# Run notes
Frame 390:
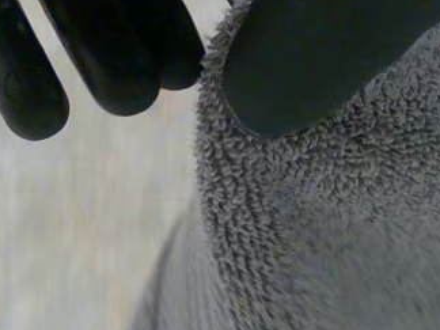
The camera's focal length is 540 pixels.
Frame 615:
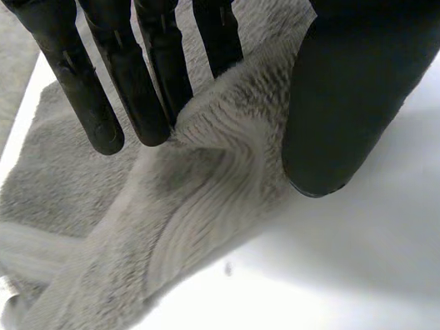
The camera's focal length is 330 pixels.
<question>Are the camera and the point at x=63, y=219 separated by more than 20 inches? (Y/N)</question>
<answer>N</answer>
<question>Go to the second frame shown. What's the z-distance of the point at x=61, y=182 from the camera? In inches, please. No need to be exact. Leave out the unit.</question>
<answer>11</answer>
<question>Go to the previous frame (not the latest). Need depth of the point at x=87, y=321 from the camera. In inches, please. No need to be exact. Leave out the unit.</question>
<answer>23</answer>
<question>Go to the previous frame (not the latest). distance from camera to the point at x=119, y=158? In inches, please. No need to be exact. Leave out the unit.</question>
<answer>23</answer>
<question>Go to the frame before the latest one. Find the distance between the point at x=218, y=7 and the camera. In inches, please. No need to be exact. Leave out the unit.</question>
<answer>24</answer>
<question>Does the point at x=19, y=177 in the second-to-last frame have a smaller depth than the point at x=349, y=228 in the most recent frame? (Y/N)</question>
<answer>N</answer>
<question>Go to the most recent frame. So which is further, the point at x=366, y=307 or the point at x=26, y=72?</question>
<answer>point at x=26, y=72</answer>
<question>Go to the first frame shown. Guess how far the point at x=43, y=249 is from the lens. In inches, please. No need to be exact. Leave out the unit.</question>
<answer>23</answer>
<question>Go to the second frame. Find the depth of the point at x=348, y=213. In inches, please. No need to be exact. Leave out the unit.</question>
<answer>5</answer>
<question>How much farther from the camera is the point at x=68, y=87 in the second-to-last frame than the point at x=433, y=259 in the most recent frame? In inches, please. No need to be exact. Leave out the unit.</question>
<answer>19</answer>
